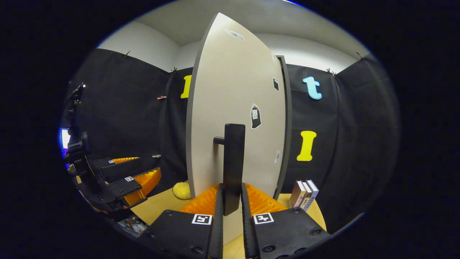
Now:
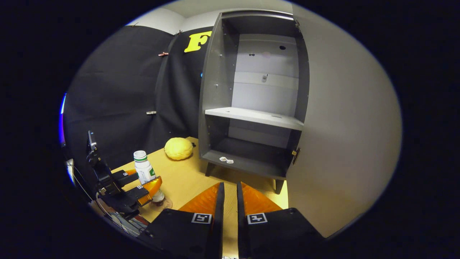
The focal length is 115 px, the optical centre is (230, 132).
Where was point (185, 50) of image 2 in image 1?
[181, 96]
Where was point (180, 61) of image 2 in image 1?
[177, 108]
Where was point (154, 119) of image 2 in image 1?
[159, 162]
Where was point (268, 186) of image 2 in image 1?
hidden
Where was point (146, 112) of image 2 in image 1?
[152, 155]
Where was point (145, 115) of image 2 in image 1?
[151, 158]
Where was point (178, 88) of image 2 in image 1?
[178, 135]
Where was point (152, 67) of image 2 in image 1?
[152, 112]
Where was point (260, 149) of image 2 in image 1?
hidden
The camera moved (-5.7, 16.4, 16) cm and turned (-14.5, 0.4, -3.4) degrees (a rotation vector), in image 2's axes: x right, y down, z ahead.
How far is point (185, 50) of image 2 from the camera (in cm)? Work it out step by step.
Same point in image 1: (181, 96)
Lens distortion: too large to triangulate
Depth: about 73.7 cm
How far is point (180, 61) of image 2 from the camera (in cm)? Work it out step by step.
Same point in image 1: (177, 108)
Lens distortion: too large to triangulate
Depth: about 77.2 cm
